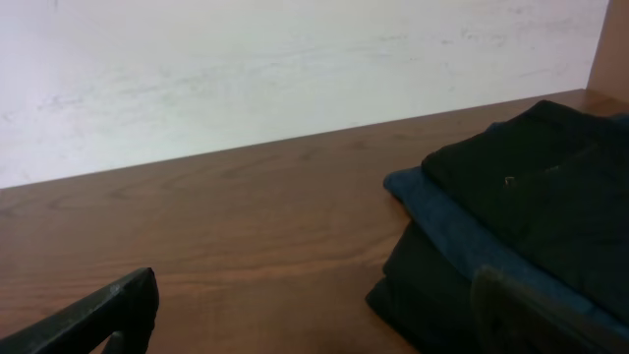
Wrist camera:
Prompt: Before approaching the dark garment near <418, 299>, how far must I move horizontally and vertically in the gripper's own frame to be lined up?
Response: 9 centimeters right, 13 centimeters down

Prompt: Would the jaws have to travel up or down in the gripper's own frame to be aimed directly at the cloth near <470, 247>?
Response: down

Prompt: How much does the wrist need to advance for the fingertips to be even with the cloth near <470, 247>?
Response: 16 centimeters

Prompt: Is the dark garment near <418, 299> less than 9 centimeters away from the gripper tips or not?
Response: no

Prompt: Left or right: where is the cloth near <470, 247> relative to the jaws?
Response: right

